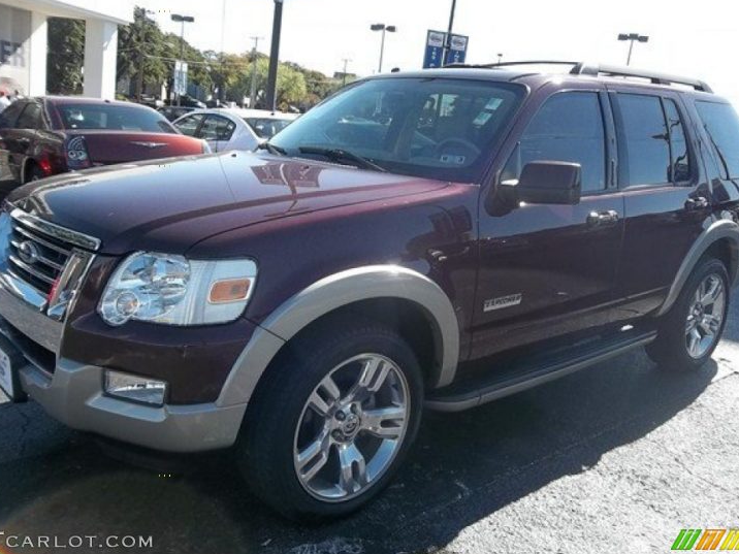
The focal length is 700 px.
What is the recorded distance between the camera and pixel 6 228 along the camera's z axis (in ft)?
10.1

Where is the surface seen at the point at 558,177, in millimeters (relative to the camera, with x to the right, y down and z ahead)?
(821, -430, 3031)

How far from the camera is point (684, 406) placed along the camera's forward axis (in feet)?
14.6

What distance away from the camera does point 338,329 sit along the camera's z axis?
268cm

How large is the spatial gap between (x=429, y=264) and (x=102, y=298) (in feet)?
4.19

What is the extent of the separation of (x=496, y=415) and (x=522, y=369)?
2.18 ft

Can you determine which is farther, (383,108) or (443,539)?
(383,108)

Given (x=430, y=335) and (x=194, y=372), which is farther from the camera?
(x=430, y=335)

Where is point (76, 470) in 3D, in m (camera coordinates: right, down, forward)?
(-1.29, 0.86, 3.10)

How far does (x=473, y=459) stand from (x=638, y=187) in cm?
185

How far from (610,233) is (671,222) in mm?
718

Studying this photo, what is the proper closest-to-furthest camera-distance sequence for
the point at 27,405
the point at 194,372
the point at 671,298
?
1. the point at 194,372
2. the point at 27,405
3. the point at 671,298

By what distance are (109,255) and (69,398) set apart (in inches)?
20.3

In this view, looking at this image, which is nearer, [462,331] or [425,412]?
[462,331]

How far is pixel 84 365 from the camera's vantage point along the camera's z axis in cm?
240

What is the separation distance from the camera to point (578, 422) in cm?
407

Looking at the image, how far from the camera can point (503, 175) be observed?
3248 millimetres

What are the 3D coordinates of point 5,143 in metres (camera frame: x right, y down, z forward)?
(-4.54, -1.66, 8.68)

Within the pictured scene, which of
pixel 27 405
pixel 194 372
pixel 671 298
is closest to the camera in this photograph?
pixel 194 372

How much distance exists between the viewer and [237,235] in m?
2.44

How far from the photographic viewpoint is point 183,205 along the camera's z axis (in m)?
2.65

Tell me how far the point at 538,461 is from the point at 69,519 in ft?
7.18

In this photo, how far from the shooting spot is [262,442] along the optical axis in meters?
2.53
